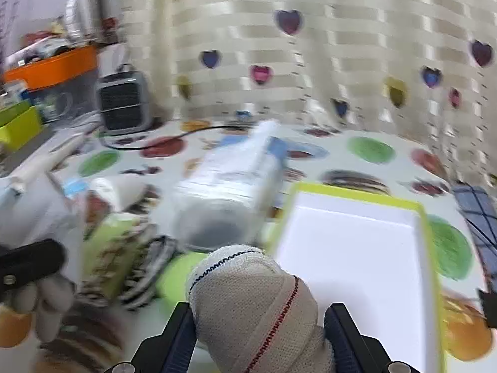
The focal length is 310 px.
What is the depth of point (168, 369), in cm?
8.1
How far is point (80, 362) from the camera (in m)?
0.210
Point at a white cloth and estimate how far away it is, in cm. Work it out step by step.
Position in the image: (255, 313)
Endpoints: (215, 364), (317, 305)
Size in pixels = sqrt((317 - 215)^2 + (364 - 305)^2) = 118 px
True size: about 4.3 cm
Depth = focal length * true size / size in pixels = 310 * 4.3 / 118 = 11.3 cm
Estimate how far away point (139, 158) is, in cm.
49.1
